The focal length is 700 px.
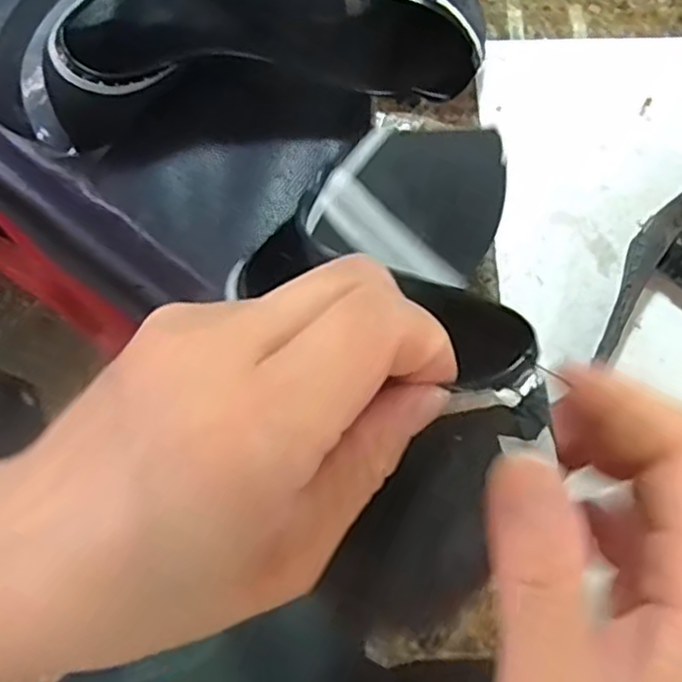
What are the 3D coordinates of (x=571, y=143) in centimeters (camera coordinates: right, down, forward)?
(11.9, -10.2, 34.1)

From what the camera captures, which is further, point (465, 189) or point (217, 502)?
point (465, 189)

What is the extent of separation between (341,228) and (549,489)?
0.432 ft

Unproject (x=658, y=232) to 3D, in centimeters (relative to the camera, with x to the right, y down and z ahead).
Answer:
(14.4, -4.9, 30.0)

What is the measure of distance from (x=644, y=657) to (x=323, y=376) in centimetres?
9.5

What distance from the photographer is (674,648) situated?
15.9 centimetres

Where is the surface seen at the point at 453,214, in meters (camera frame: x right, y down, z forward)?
(0.045, -0.050, 0.267)

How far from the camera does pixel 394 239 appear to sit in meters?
0.264

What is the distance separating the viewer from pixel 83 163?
1.217 feet

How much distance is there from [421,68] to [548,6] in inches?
3.56

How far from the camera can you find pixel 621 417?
0.615 ft

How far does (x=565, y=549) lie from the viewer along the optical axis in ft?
0.526

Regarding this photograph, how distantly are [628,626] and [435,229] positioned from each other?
0.499ft

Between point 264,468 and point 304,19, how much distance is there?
12.04 inches

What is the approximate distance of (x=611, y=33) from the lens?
356 millimetres

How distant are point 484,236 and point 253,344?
5.73 inches

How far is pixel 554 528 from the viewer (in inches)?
6.34

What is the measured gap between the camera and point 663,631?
161mm

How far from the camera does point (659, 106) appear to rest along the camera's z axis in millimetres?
340
